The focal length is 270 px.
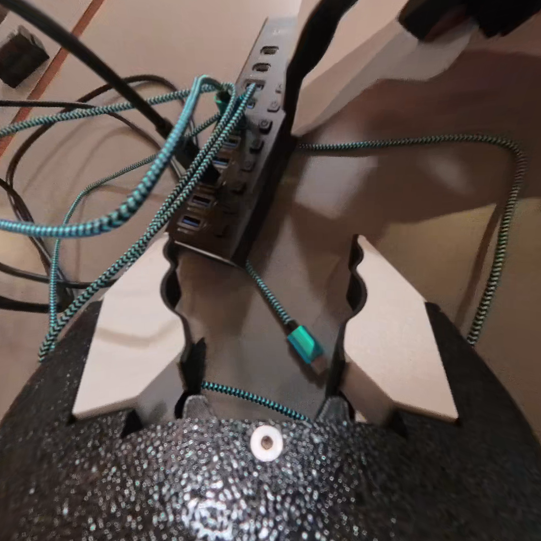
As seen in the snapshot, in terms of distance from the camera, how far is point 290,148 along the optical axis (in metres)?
0.168

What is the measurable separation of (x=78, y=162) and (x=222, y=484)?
0.279 m

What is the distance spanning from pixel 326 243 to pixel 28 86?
0.376m

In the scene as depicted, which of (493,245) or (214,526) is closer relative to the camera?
(214,526)

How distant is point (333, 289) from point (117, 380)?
0.113 m

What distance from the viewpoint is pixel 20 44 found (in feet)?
0.859

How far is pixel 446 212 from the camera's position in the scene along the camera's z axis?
0.470ft

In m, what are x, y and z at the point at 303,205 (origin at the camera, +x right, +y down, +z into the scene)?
(0.020, -0.041, 0.165)

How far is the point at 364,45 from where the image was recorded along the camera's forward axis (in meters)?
0.092

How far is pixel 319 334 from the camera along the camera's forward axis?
0.482 ft

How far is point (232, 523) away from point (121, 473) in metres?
0.021

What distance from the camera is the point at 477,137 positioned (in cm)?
14.5

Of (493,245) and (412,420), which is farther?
(493,245)

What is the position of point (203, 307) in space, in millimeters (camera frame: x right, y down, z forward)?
(-43, 23, 168)

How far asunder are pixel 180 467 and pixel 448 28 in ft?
0.532

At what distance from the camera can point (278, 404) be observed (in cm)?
14.1

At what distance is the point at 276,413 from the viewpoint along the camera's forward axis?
144mm

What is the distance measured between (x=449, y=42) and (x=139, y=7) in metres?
0.311

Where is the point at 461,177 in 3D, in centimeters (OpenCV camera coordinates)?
(10.4, -5.1, 14.5)

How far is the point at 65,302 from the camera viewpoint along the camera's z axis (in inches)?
7.31
